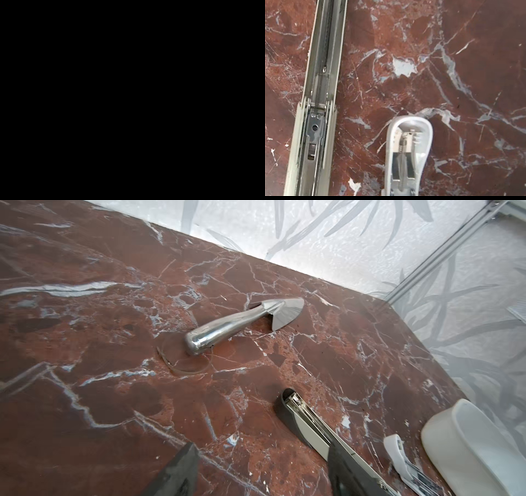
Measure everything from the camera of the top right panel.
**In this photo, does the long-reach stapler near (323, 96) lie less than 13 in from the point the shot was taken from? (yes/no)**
yes

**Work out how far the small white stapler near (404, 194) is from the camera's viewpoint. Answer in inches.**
6.9 in

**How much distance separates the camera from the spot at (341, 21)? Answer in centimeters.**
17.0 cm

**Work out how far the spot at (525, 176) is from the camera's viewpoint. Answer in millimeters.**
227 mm

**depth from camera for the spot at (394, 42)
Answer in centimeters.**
21.0 cm

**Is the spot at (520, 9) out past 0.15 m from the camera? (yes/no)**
yes

